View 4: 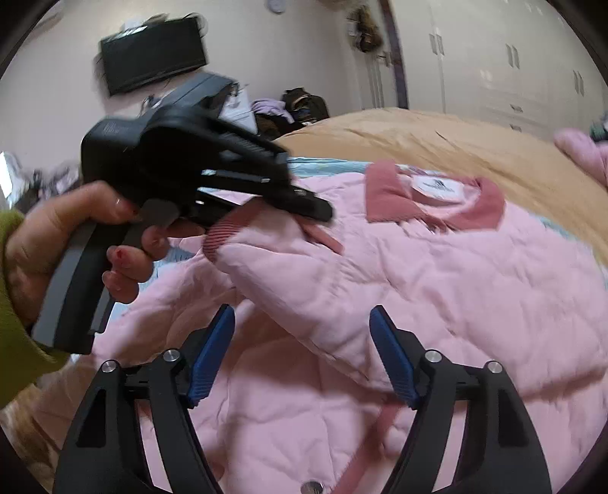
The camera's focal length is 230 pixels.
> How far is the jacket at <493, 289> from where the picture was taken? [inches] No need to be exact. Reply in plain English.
Seen from the camera, the jacket at <493, 289> lies at a depth of 7 inches.
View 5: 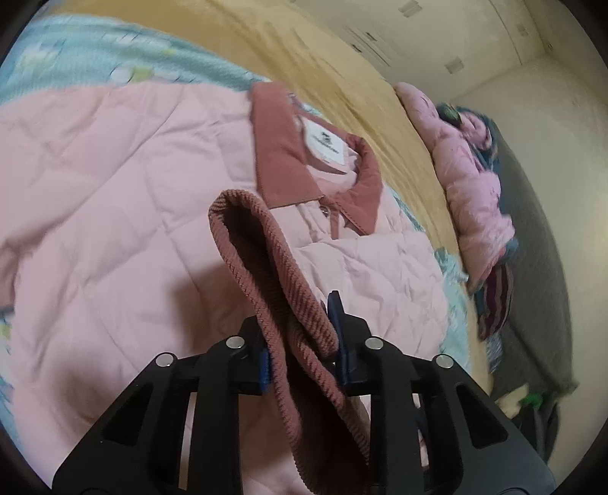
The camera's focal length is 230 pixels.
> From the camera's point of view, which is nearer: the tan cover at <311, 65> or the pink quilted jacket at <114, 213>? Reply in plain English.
Of the tan cover at <311, 65> and the pink quilted jacket at <114, 213>, the one in front from the camera's view is the pink quilted jacket.
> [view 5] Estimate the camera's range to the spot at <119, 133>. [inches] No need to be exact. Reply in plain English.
The image puts the spot at <119, 133> at a depth of 5 inches.
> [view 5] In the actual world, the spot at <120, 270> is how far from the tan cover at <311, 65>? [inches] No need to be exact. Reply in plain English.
The Euclidean distance from the spot at <120, 270> to the tan cover at <311, 65> measures 24 inches.
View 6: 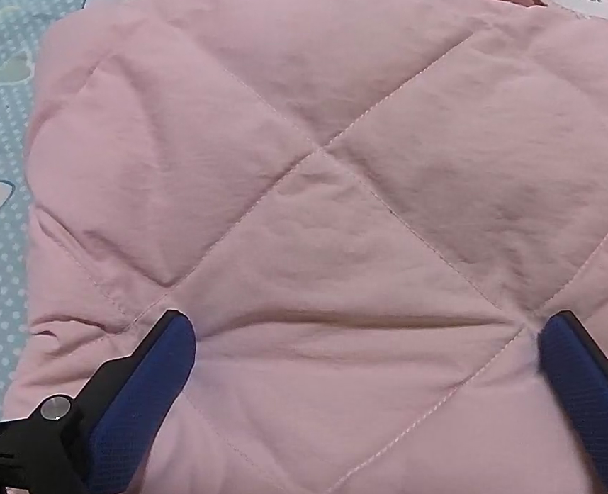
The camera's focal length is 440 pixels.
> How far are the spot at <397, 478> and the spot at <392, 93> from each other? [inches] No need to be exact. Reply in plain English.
The actual distance between the spot at <397, 478> and the spot at <392, 93> is close to 4 inches.
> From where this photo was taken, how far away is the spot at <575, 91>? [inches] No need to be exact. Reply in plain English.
The image puts the spot at <575, 91> at a depth of 4 inches.
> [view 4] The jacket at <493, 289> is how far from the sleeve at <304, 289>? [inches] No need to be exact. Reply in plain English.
Measured point to point, the sleeve at <304, 289> and the jacket at <493, 289> are 7 inches apart.
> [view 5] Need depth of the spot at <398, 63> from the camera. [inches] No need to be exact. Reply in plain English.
In camera coordinates, the spot at <398, 63> has a depth of 68 inches.
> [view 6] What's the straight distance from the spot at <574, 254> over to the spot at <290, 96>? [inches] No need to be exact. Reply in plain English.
The Euclidean distance from the spot at <574, 254> to the spot at <290, 96> measures 3 inches.
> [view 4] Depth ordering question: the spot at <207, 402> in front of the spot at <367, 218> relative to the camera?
Yes
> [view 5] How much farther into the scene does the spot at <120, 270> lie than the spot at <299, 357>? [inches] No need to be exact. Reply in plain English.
The depth offset of the spot at <120, 270> relative to the spot at <299, 357> is 1 inch.
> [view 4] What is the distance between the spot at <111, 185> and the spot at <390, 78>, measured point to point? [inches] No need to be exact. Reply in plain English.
The direct distance between the spot at <111, 185> and the spot at <390, 78> works out to 116 inches.
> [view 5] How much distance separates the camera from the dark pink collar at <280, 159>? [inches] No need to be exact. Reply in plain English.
Measured from the camera, the dark pink collar at <280, 159> is 9 inches away.
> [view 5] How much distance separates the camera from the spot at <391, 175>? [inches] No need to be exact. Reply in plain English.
The camera sees the spot at <391, 175> at a depth of 20 inches.
